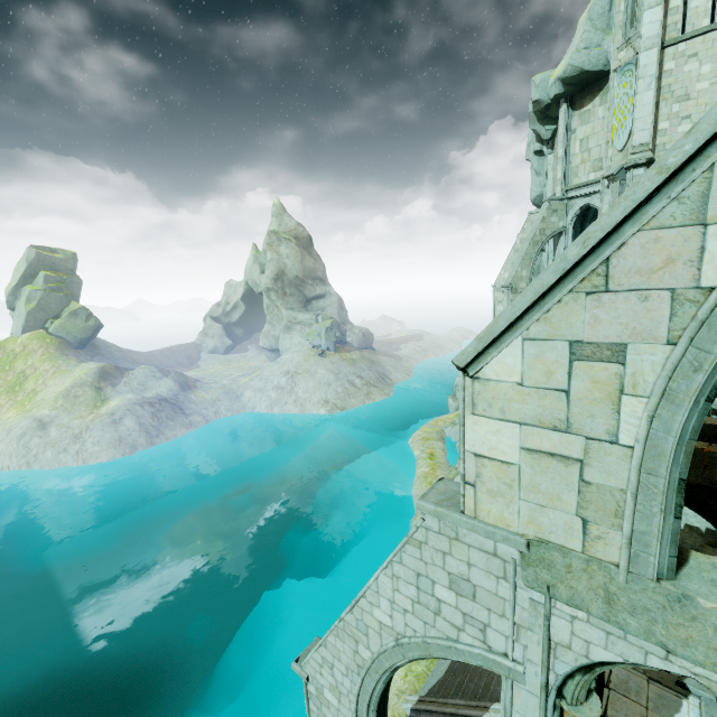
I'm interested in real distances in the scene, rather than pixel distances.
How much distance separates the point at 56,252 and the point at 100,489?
47817 mm

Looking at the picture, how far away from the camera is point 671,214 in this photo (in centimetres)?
323

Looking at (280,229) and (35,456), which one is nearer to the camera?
(35,456)

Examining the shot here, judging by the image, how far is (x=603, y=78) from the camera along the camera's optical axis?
22703 mm

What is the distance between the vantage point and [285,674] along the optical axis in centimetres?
1608

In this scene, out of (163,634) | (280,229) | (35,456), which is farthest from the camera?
(280,229)

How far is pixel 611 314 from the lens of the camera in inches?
144

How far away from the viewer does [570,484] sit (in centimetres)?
419

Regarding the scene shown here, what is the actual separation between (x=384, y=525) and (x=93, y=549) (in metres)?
24.7

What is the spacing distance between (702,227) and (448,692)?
1557 centimetres

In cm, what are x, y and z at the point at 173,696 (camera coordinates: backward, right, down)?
(-1995, -1032, 1880)

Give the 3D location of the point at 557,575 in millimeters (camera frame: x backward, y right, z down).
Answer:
(-4438, 2461, 2683)

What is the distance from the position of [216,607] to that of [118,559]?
1162 cm

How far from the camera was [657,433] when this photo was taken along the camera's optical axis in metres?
3.58

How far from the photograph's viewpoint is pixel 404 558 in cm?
606

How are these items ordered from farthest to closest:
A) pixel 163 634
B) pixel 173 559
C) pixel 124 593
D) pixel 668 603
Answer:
pixel 173 559
pixel 124 593
pixel 163 634
pixel 668 603

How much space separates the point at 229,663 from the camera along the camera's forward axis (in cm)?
1853

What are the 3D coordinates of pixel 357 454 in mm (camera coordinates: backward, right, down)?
(-43969, -69, 11748)

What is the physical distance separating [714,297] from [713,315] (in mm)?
170

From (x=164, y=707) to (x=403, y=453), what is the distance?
975 inches

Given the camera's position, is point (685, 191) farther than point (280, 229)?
No

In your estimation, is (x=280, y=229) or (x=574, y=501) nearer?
(x=574, y=501)

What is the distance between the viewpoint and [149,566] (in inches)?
1195
